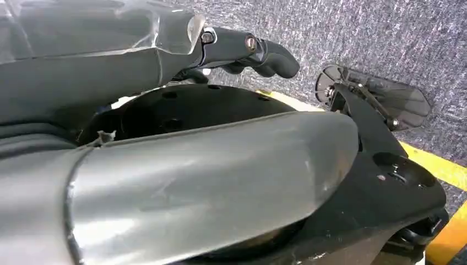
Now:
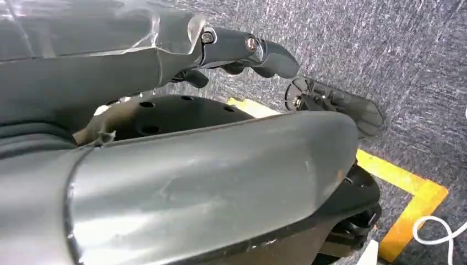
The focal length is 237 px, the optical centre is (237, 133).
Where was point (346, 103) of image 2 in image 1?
[386, 91]
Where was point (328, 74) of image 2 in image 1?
[364, 60]
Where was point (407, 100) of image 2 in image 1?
[463, 85]
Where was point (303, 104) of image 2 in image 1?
[337, 93]
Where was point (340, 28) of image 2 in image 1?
[378, 7]
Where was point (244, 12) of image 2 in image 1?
[269, 0]
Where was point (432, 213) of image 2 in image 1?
out of view
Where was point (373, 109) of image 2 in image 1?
[419, 96]
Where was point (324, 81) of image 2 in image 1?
[360, 69]
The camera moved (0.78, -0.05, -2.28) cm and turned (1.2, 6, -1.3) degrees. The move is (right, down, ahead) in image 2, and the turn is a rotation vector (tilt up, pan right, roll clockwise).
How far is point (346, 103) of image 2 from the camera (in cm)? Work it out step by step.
Same point in image 1: (386, 91)
Lens distortion: small
Without the rotation = (386, 91) rotated by (-1.2, -6, 1.3) degrees = (354, 101)
Shift in x = 354 - 346 = 8 px, too small to triangulate
Estimated depth ≈ 53.2 cm
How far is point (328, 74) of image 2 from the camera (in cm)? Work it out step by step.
Same point in image 1: (364, 60)
Lens distortion: small
Without the rotation = (364, 60) rotated by (-1.2, -6, 1.3) degrees = (334, 71)
Shift in x = 334 - 328 = 6 px, too small to triangulate
Estimated depth ≈ 55.3 cm
